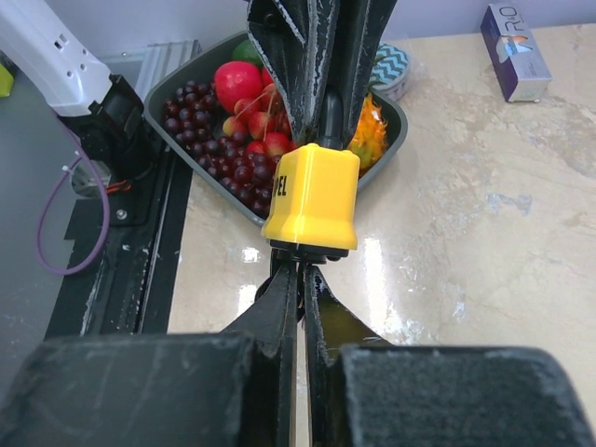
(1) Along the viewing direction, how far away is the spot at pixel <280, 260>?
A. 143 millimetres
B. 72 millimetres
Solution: A. 143 millimetres
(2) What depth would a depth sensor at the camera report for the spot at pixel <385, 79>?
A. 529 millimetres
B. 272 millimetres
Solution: A. 529 millimetres
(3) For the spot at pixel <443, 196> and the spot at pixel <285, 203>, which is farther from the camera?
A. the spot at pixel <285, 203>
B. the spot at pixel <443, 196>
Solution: B. the spot at pixel <443, 196>
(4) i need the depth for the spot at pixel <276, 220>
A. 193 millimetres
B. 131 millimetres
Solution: B. 131 millimetres
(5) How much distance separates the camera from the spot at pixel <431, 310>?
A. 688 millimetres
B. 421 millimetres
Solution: B. 421 millimetres
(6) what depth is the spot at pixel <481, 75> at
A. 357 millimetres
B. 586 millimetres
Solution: B. 586 millimetres
